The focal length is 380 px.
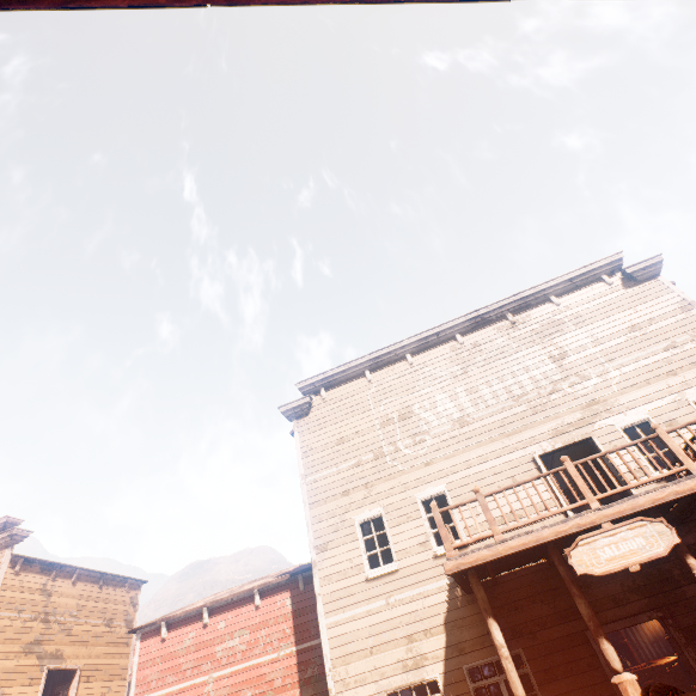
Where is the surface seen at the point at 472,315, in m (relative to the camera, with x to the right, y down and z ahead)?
(4.76, -1.25, 14.49)

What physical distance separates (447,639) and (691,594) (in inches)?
213

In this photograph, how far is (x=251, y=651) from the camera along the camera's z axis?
1325 centimetres

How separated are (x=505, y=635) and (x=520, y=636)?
34cm

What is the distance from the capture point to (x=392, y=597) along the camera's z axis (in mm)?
10241

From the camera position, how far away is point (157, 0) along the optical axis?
683 millimetres

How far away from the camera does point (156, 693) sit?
13476 mm

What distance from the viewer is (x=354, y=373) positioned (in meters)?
15.0

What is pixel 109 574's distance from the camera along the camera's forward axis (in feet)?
68.1

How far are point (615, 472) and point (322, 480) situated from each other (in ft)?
27.9

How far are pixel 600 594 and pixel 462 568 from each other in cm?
426

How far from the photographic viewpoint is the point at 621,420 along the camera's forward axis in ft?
35.7

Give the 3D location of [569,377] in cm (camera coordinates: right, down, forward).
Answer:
(706, 93, 1214)

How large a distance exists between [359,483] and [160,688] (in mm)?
10209

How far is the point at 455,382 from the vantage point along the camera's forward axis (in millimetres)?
13403

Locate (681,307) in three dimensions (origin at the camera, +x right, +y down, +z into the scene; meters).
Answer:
(10.74, -1.29, 12.26)

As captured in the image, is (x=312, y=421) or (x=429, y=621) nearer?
(x=429, y=621)

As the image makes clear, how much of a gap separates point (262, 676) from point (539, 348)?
46.8 feet

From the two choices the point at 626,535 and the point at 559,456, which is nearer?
the point at 626,535

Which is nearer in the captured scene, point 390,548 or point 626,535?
point 626,535

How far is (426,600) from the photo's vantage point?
995 cm

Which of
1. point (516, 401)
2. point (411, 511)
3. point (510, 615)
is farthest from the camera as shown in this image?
point (516, 401)

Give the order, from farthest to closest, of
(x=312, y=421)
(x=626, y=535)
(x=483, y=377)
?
(x=312, y=421)
(x=483, y=377)
(x=626, y=535)
